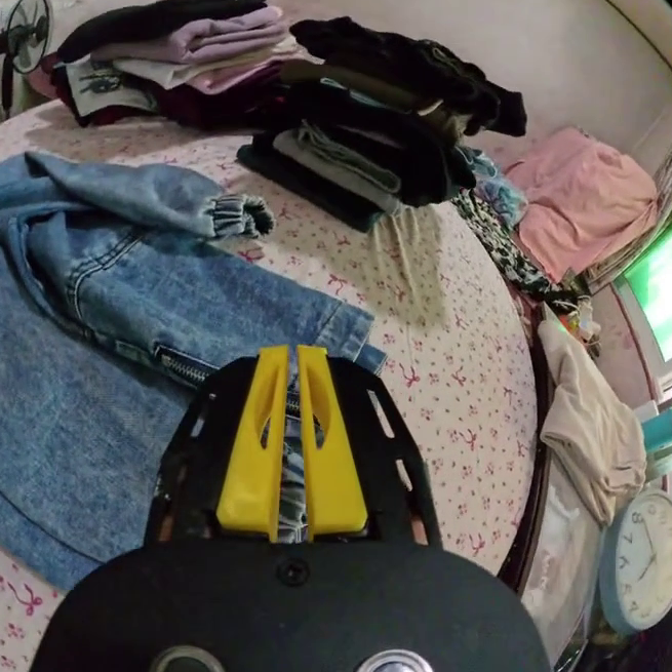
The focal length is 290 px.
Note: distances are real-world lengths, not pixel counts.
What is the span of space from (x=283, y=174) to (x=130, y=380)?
1.484ft

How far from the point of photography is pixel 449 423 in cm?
38.4

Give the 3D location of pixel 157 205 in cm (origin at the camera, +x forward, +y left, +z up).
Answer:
(24.8, 18.2, 14.2)

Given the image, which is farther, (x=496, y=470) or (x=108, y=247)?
(x=496, y=470)

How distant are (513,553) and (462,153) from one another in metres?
0.627

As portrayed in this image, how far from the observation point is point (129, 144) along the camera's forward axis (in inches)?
16.13

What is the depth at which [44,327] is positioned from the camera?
18.3cm

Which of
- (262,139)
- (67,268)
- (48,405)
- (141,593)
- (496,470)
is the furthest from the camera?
(262,139)

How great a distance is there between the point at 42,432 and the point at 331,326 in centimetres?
29.3

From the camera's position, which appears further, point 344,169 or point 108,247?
point 344,169

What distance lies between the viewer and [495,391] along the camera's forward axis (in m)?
0.471

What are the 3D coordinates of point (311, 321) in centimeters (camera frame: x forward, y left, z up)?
(30.2, 2.6, 1.5)

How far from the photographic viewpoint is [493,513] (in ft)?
1.122

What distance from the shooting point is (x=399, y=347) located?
412 millimetres

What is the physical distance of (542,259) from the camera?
4.928ft

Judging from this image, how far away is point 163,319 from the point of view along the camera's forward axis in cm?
22.4

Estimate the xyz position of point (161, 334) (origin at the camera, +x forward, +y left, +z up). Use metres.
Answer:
(0.212, 0.145, 0.002)

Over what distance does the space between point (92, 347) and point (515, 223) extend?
199.4cm

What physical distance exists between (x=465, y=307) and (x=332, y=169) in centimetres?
36.2

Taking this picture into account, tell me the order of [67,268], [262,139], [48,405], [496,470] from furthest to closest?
[262,139] → [496,470] → [67,268] → [48,405]

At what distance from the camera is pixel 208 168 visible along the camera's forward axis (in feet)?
1.482

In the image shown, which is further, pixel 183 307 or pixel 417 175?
pixel 417 175

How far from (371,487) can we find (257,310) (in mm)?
242
